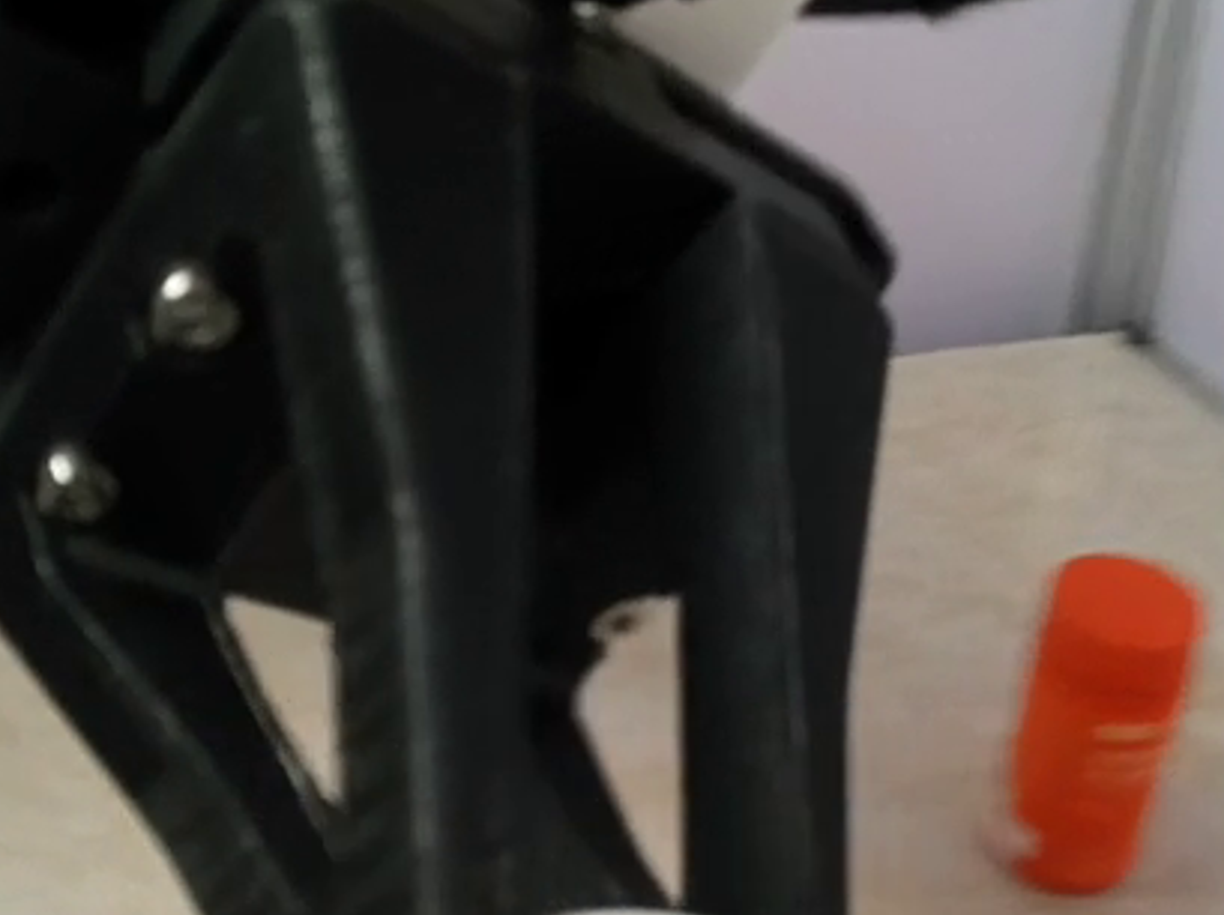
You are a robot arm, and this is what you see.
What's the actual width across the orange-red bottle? 0.047 meters
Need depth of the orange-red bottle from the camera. 0.451 meters
